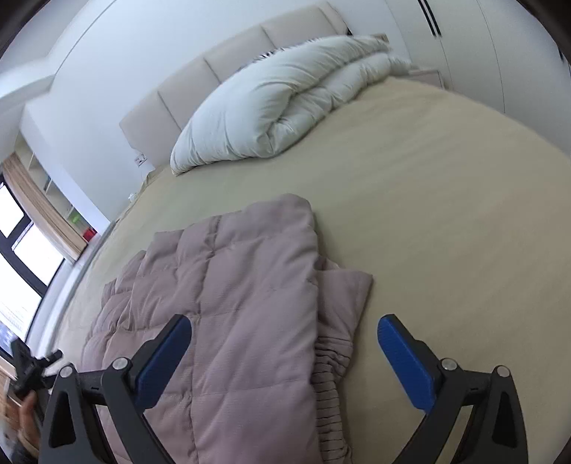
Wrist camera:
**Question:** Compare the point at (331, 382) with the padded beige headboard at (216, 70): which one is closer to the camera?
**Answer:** point at (331, 382)

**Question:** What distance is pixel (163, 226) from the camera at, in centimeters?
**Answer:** 54.6

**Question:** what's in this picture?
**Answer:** A bedroom seen from a gripper's camera, with a rumpled mauve cloth on a beige-sheeted bed and a pale duvet folded near the headboard.

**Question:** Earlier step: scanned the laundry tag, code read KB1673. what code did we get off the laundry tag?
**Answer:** The laundry tag code was KB1673.

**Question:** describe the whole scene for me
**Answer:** A bed with a beige sheet fills most of the view, with a crumpled mauve piece of fabric lying on it near the gripper's black and blue fingers. A pale folded duvet sits further up by a padded headboard. There's a window with a curtain off to the left.

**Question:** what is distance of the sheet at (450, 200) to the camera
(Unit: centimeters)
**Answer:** 19.6

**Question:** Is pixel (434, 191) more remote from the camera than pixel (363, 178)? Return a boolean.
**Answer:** false

